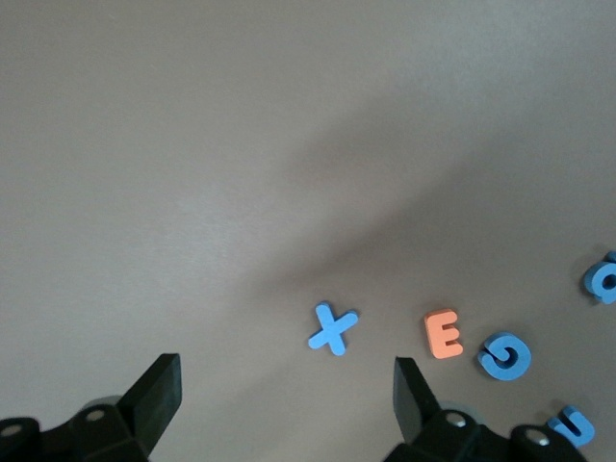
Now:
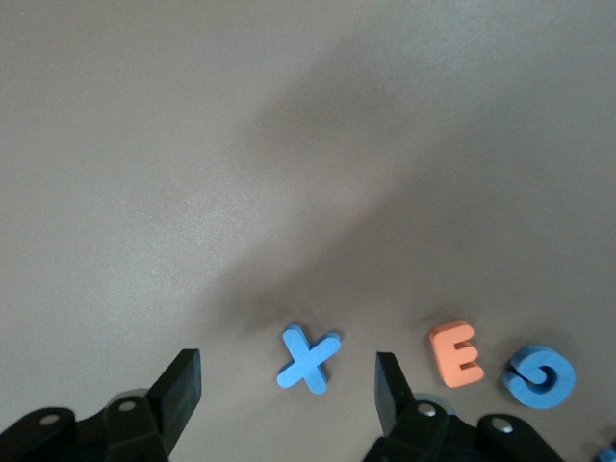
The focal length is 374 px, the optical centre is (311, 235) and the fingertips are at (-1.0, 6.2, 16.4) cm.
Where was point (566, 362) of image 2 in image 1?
[525, 346]
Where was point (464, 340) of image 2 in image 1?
[449, 323]
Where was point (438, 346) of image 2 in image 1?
[430, 326]
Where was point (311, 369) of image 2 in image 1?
[334, 336]
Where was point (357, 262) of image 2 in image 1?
[374, 259]
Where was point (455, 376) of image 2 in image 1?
[441, 350]
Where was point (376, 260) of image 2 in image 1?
[389, 259]
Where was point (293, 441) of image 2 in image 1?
[316, 392]
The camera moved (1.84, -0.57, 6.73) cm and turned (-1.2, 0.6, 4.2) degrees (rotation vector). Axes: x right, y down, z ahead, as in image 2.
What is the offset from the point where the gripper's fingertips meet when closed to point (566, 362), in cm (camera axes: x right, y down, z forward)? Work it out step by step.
In image 1: (525, 346)
Lens distortion: small
Corrected for the turn = (525, 346) rotated by (1.2, -0.6, -4.2) degrees = (526, 321)
Shift in y = 321 - 362 = -41 px
Pixels from centre = 321 - 235 = 86 px
Depth = (focal length · move down - pixels from centre · move ahead) / shift = (374 · (-0.57) - 86 · 6.73) / (-41) = (-213.18 - 578.78) / (-41) = -791.96 / (-41) = 19.3 cm
Right of the camera = (x - centre x) · depth / focal length = (566 - 311) · 19.3 / 374 = 13.2 cm
Down from the camera = (y - centre y) · depth / focal length = (362 - 235) · 19.3 / 374 = 6.6 cm
Offset = (right, down, depth) - fingertips = (13.2, 6.6, 19.3) - (-1.0, 6.2, 16.4) = (14.2, 0.4, 2.9) cm
Would the fingertips close on that exact spot? no
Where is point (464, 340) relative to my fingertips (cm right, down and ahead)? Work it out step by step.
In image 1: (449, 323)
Lens distortion: small
Corrected for the turn = (449, 323) rotated by (1.2, -0.6, -4.2) degrees = (450, 304)
Shift in y = 304 - 340 = -36 px
Pixels from centre = 304 - 235 = 69 px
Depth = (focal length · move down - pixels from centre · move ahead) / shift = (374 · (-0.57) - 69 · 6.73) / (-36) = (-213.18 - 464.37) / (-36) = -677.55 / (-36) = 18.8 cm
Right of the camera = (x - centre x) · depth / focal length = (464 - 311) · 18.8 / 374 = 7.7 cm
Down from the camera = (y - centre y) · depth / focal length = (340 - 235) · 18.8 / 374 = 5.3 cm
Offset = (right, down, depth) - fingertips = (7.7, 5.3, 18.8) - (-1.0, 6.2, 16.4) = (8.7, -0.9, 2.4) cm
Would the fingertips close on that exact spot? no
